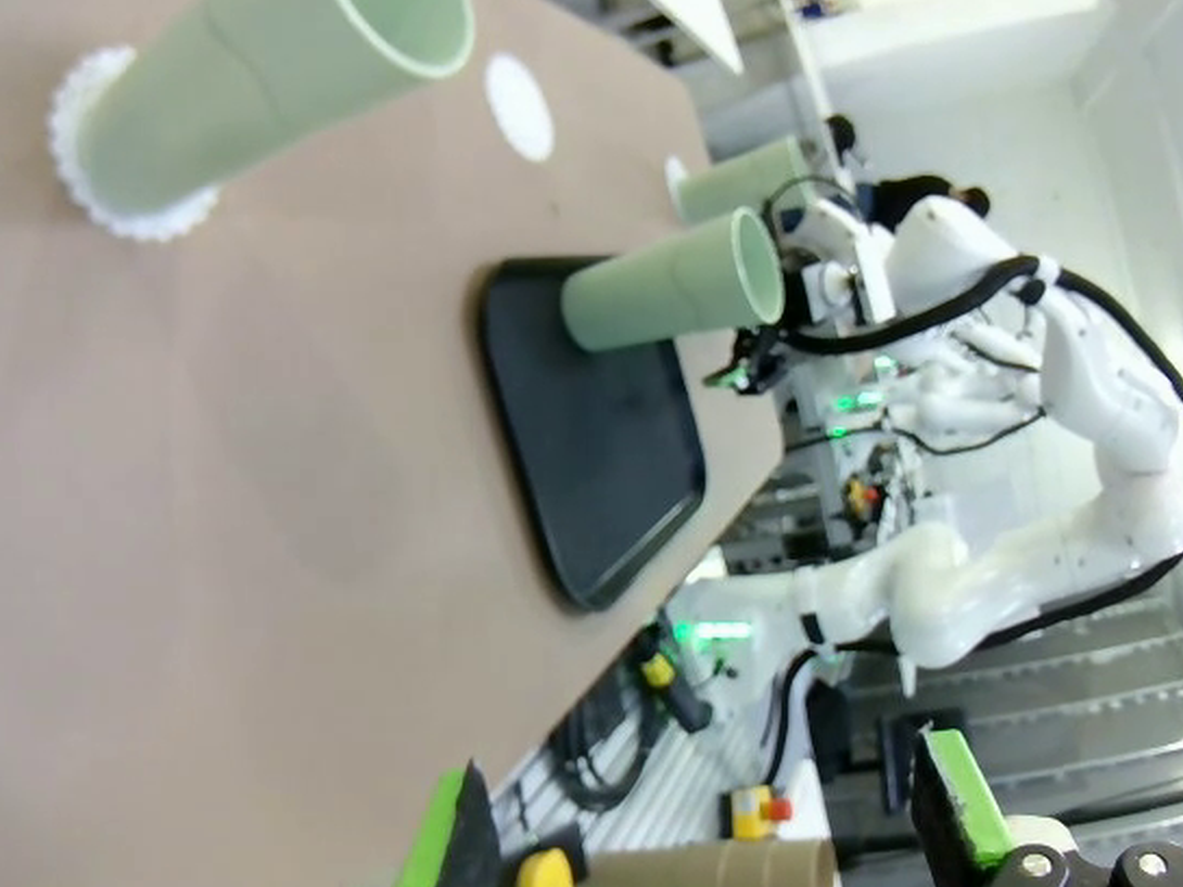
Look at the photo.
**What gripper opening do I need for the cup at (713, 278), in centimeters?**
7.1 centimeters

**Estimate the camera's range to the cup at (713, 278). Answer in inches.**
21.7 inches

